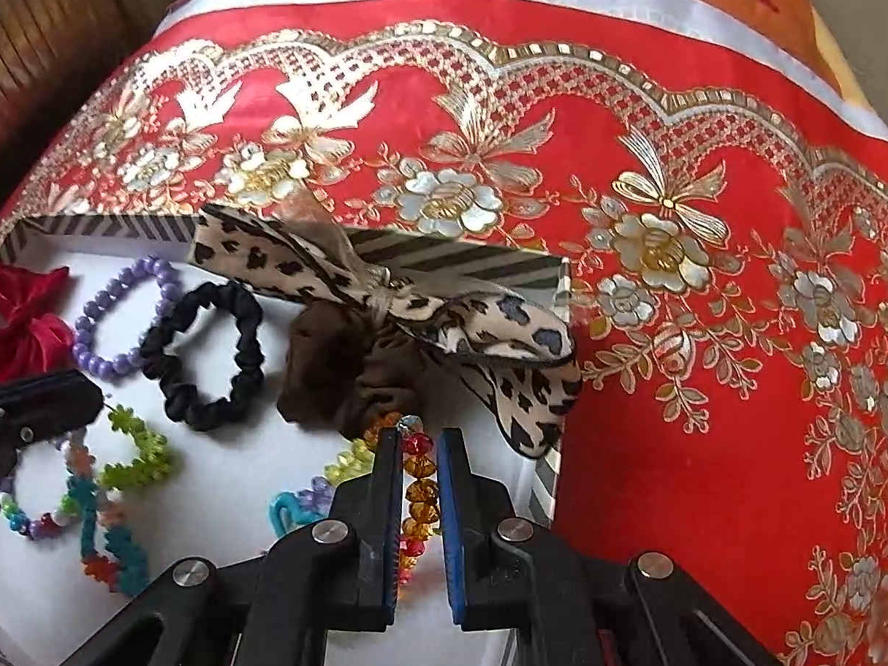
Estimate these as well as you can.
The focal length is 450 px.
Distance (the leopard-print fabric bow located at (509, 346), the red cloth located at (33, 342)) = 23.6cm
the brown scrunchie measured width = 4.3cm
